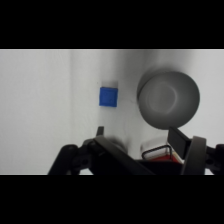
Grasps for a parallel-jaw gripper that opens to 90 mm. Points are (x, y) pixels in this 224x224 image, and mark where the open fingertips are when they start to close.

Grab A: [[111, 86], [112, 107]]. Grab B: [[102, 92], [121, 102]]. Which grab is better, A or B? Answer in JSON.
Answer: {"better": "A", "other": "finger_hits_object"}

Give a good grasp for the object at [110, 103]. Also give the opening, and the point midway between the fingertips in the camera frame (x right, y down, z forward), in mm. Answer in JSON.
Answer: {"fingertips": [[97, 96], [120, 97]], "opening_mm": 78, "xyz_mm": [-11, -57, 409]}

